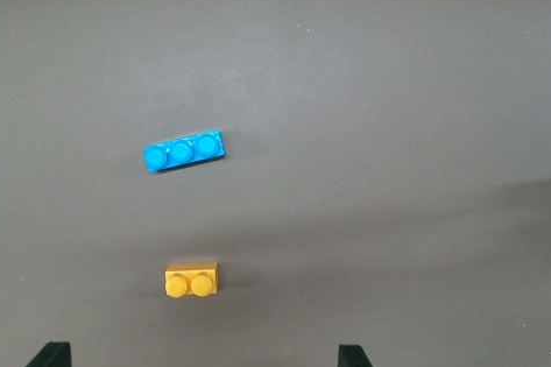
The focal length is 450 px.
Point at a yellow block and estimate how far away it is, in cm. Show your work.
Pixel: (193, 277)
Opposite edges: (165, 280), (217, 280)
Size in the image = 217 - 165 = 52 px
True size: about 6.3 cm
Distance from the camera = focal length * true size / size in the image = 450 * 6.3 / 52 = 54.5 cm
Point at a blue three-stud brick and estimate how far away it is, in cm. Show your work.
Pixel: (199, 148)
Opposite edges: (144, 160), (222, 143)
Size in the image = sqrt((222 - 144)^2 + (160 - 143)^2) = 80 px
True size: about 9.4 cm
Distance from the camera = focal length * true size / size in the image = 450 * 9.4 / 80 = 52.9 cm
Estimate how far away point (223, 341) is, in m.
0.608
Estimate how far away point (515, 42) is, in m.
0.562
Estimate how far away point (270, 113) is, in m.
0.578
